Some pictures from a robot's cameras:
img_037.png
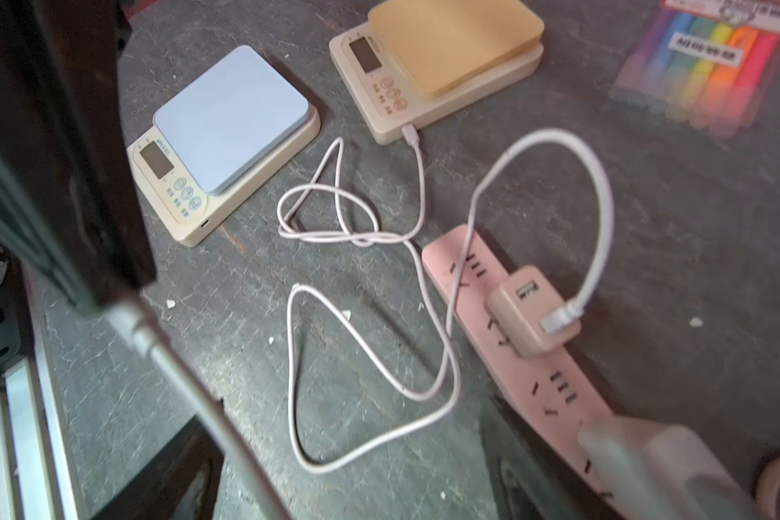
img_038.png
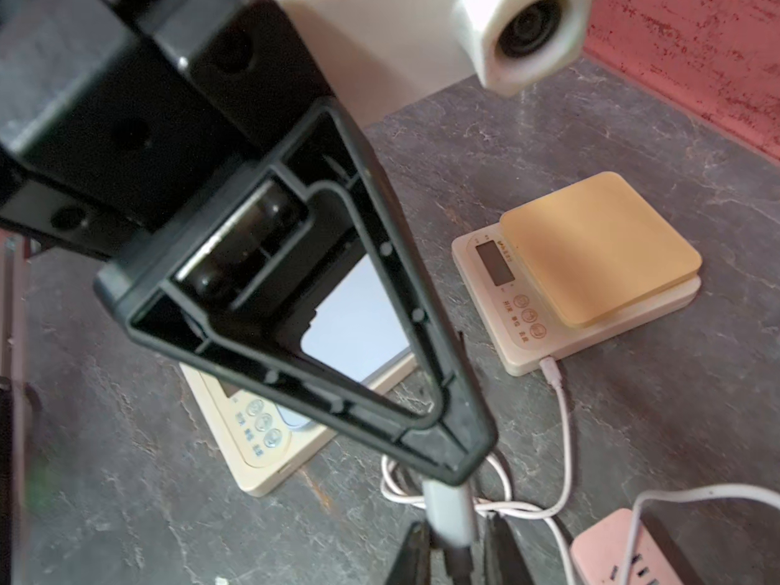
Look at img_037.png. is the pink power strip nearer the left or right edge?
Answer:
right
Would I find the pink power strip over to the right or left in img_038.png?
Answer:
right
